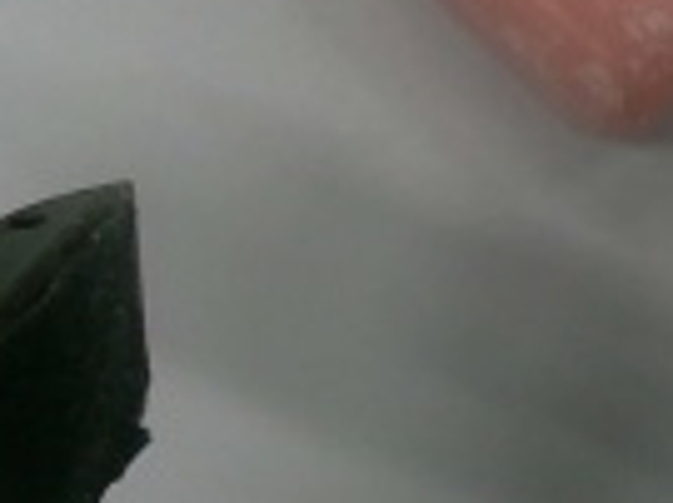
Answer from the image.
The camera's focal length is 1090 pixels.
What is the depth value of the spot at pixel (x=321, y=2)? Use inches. 6
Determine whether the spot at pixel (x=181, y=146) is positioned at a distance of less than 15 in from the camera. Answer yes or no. Yes.
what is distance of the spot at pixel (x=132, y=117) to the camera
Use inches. 6
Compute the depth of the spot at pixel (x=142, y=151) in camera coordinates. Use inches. 6
